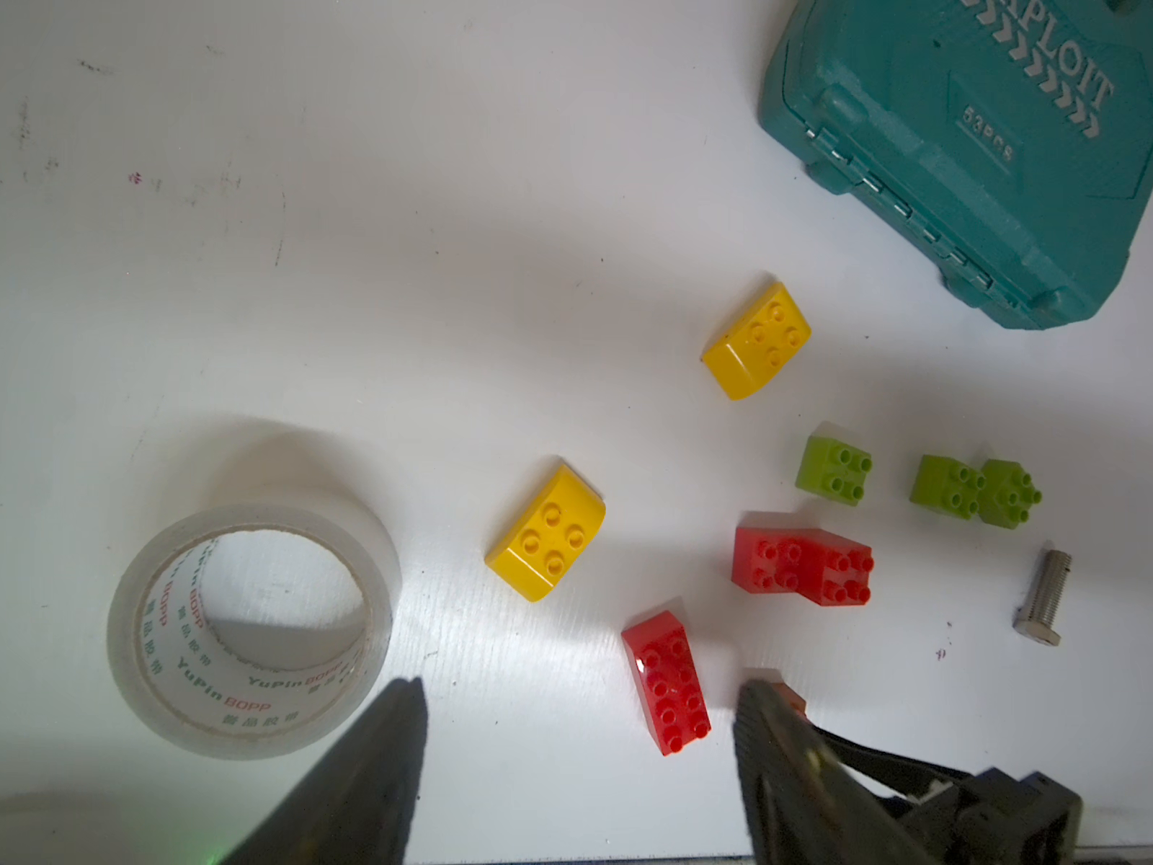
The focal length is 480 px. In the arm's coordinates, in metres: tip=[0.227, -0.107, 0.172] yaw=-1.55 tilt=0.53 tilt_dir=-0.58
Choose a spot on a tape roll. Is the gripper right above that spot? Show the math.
Tape roll: pixel (130, 643)
Where the gripper would land: (483, 524)
Gap right in the image ≈ -0.128 m
Gap up in the image ≈ -0.022 m
Image right, in the arm's axes = (cos(yaw), sin(yaw)) = (cos(-1.55), sin(-1.55)) = (0.021, -1.000)
Image up, in the arm's axes = (-sin(yaw), cos(yaw)) = (1.000, 0.021)
Move = gap right × image right + gap up × image up = -0.128 × (0.021, -1.000) + (-0.022) × (1.000, 0.021) = (-0.025, 0.128) m
New position = tip + move = (0.227, -0.107) + (-0.025, 0.128) = (0.202, 0.021) m
Distance to move = √((-0.025)² + 0.128²) = 0.130 m
Lined up (within 0.02 m)? 0.130 ≥ 0.02, so no
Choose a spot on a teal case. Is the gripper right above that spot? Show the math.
Teal case: pixel (977, 149)
Where the gripper would land: (483, 524)
Gap right in the image ≈ 0.248 m
Gap up in the image ≈ 0.182 m
Image right, in the arm's axes = (cos(yaw), sin(yaw)) = (cos(-1.55), sin(-1.55)) = (0.021, -1.000)
Image up, in the arm's axes = (-sin(yaw), cos(yaw)) = (1.000, 0.021)
Move = gap right × image right + gap up × image up = 0.248 × (0.021, -1.000) + 0.182 × (1.000, 0.021) = (0.187, -0.244) m
New position = tip + move = (0.227, -0.107) + (0.187, -0.244) = (0.414, -0.351) m
Distance to move = √(0.187² + (-0.244)²) = 0.307 m
Lined up (within 0.02 m)? 0.307 ≥ 0.02, so no
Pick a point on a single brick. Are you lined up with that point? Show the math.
Single brick: pixel (833, 473)
Where the gripper would land: (483, 524)
Gap right in the image ≈ 0.197 m
Gap up in the image ≈ 0.020 m
Image right, in the arm's axes = (cos(yaw), sin(yaw)) = (cos(-1.55), sin(-1.55)) = (0.021, -1.000)
Image up, in the arm's axes = (-sin(yaw), cos(yaw)) = (1.000, 0.021)
Move = gap right × image right + gap up × image up = 0.197 × (0.021, -1.000) + 0.020 × (1.000, 0.021) = (0.024, -0.197) m
New position = tip + move = (0.227, -0.107) + (0.024, -0.197) = (0.251, -0.304) m
Distance to move = √(0.024² + (-0.197)²) = 0.198 m
Lined up (within 0.02 m)? 0.198 ≥ 0.02, so no
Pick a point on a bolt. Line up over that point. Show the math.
Bolt: pixel (1045, 596)
Where the gripper would land: (483, 524)
Gap right in the image ≈ 0.401 m
Gap up in the image ≈ -0.073 m
Image right, in the arm's axes = (cos(yaw), sin(yaw)) = (cos(-1.55), sin(-1.55)) = (0.021, -1.000)
Image up, in the arm's axes = (-sin(yaw), cos(yaw)) = (1.000, 0.021)
Move = gap right × image right + gap up × image up = 0.401 × (0.021, -1.000) + (-0.073) × (1.000, 0.021) = (-0.065, -0.403) m
New position = tip + move = (0.227, -0.107) + (-0.065, -0.403) = (0.162, -0.510) m
Distance to move = √((-0.065)² + (-0.403)²) = 0.408 m
Lined up before moving (within 0.02 m)? 0.408 ≥ 0.02, so no
